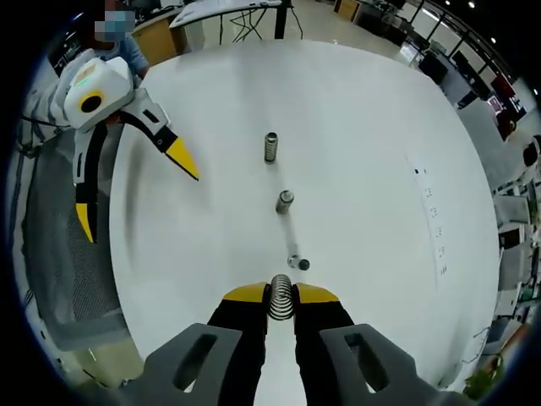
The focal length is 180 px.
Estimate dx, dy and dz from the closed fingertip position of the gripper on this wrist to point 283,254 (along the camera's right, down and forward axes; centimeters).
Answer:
(0.3, -0.2, 9.5)

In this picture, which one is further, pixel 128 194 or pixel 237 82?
pixel 237 82

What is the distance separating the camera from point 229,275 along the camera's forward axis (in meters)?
0.208

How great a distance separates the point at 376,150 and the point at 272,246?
0.798ft

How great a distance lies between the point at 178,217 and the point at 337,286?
0.774 feet

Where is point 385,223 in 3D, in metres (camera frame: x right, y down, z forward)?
(0.169, 0.027, 0.243)

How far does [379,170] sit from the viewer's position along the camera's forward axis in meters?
0.266

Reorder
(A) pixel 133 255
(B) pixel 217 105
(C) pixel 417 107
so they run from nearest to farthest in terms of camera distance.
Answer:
(A) pixel 133 255 < (B) pixel 217 105 < (C) pixel 417 107

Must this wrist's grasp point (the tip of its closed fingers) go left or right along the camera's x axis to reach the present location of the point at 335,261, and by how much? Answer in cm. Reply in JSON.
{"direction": "right", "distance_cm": 7.3}

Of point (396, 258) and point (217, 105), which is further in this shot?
point (217, 105)

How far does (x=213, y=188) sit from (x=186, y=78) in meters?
0.299

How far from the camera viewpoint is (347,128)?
0.280m

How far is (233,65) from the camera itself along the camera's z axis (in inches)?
12.11

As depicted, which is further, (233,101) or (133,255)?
(233,101)

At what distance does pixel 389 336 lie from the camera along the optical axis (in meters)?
0.197

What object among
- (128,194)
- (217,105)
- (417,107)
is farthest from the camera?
(417,107)

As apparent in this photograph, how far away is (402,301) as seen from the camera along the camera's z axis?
0.702 ft

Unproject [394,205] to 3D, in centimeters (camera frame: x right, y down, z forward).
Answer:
(19.3, -0.1, 25.2)

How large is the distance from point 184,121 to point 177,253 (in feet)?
0.724

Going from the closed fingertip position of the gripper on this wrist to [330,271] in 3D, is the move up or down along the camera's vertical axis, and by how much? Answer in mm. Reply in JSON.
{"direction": "down", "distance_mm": 25}

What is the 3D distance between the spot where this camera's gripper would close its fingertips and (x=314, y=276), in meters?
0.105

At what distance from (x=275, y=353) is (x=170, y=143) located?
0.288 meters

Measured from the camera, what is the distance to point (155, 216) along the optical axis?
21.6 cm

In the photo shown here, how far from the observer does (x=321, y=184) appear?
0.815 feet

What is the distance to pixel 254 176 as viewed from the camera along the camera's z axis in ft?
0.797

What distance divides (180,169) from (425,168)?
0.469 m

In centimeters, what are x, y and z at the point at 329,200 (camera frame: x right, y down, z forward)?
(7.2, -0.9, 24.4)
